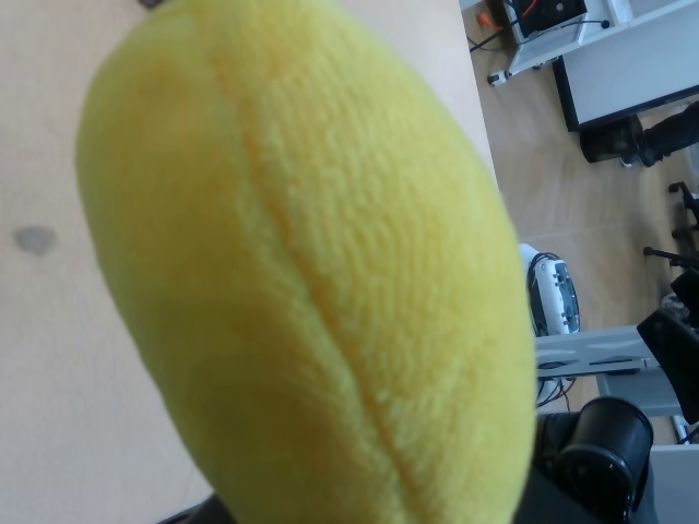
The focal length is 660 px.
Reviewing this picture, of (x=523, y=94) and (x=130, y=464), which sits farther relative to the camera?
(x=523, y=94)

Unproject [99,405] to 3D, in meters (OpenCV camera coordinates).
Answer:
(-0.153, 0.086, 0.407)

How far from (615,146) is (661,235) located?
1233 millimetres

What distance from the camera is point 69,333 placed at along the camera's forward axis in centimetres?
40.0

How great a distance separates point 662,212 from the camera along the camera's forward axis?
4711 millimetres

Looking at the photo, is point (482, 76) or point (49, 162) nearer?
point (49, 162)

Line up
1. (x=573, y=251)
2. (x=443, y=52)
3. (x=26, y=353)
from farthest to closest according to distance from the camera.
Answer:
1. (x=573, y=251)
2. (x=443, y=52)
3. (x=26, y=353)

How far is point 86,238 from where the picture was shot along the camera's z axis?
41.9cm

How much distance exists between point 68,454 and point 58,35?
0.260 m

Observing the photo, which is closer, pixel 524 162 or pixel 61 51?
pixel 61 51

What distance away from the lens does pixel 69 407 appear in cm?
39.2

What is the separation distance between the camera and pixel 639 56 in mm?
3335

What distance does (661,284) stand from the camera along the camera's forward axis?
171.15 inches

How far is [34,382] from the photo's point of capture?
379mm

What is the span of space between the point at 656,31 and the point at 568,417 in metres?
3.229

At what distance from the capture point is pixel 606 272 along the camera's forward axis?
11.583 ft

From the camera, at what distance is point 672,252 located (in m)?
4.663

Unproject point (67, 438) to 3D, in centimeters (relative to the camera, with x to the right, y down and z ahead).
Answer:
(-16.5, 10.1, 38.8)

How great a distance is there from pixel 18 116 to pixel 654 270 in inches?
174.51

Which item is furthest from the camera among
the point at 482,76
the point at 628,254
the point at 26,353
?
the point at 628,254

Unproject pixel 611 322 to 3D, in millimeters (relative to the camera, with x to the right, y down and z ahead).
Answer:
(1320, 303, 3430)

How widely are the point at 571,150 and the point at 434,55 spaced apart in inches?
112.17

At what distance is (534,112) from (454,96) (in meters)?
2.471
